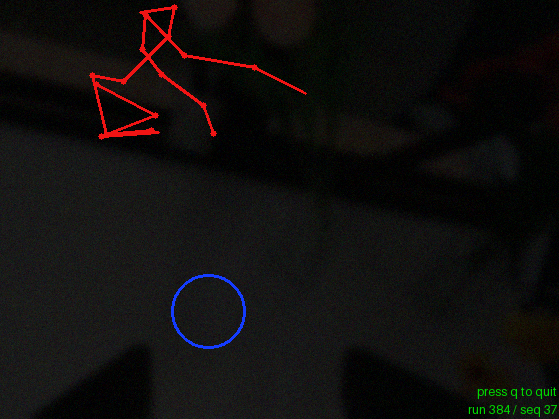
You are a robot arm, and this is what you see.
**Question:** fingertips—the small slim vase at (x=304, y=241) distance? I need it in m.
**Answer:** approx. 0.415 m

